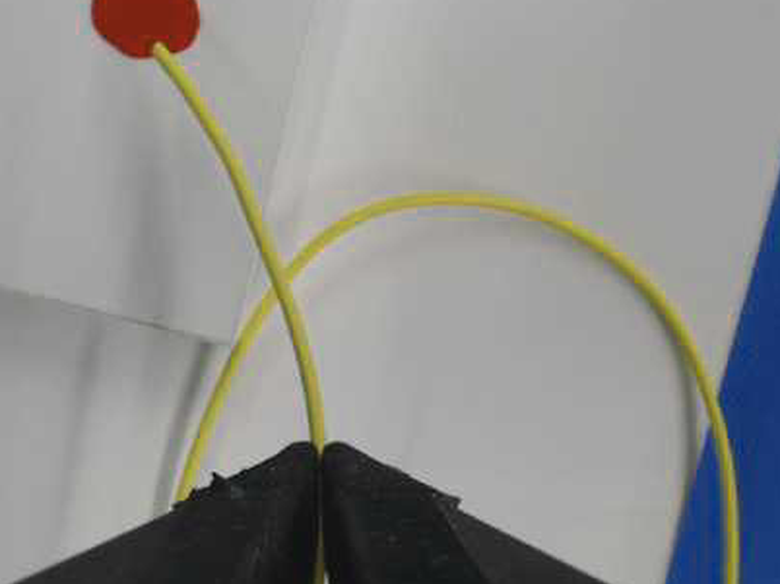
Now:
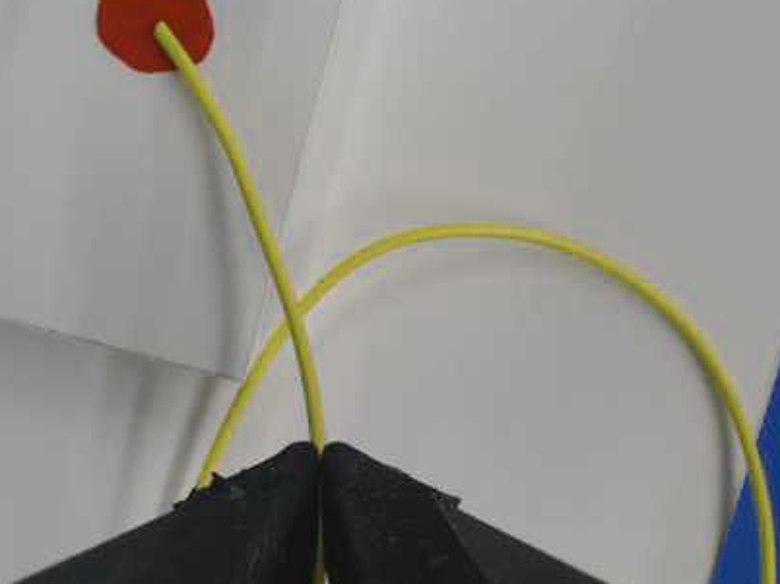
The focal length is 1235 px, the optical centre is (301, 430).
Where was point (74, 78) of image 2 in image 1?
[70, 64]
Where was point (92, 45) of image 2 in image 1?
[83, 31]
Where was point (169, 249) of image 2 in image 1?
[161, 222]
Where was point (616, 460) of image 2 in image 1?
[586, 419]
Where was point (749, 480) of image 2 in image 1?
[713, 436]
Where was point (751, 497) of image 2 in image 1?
[715, 452]
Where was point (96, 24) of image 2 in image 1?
[89, 13]
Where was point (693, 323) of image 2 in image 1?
[657, 287]
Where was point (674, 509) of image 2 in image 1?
[642, 464]
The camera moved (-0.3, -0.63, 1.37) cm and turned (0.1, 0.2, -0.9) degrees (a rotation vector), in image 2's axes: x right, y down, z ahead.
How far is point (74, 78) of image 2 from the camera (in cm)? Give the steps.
Match in image 1: (70, 64)
Lens distortion: small
With the camera's turn undone = (70, 64) rotated by (-0.1, -0.2, 0.9) degrees = (71, 62)
Parallax in y = 62 - 78 = -16 px
Pixels from centre = 62 - 430 = -368 px
Depth = (focal length * move down - pixels from centre * move ahead) / parallax = (1235 * (-0.63) - (-368) * 1.37) / (-16) = (-778.05 - (-504.16)) / (-16) = -273.89 / (-16) = 17.1 cm
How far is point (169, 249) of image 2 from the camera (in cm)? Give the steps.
Match in image 1: (161, 222)
Lens distortion: small
With the camera's turn undone = (161, 222) rotated by (-0.1, -0.2, 0.9) degrees = (160, 222)
Parallax in y = 222 - 249 = -27 px
Pixels from centre = 222 - 430 = -208 px
Depth = (focal length * move down - pixels from centre * move ahead) / parallax = (1235 * (-0.63) - (-208) * 1.37) / (-27) = (-778.05 - (-284.96)) / (-27) = -493.09 / (-27) = 18.3 cm
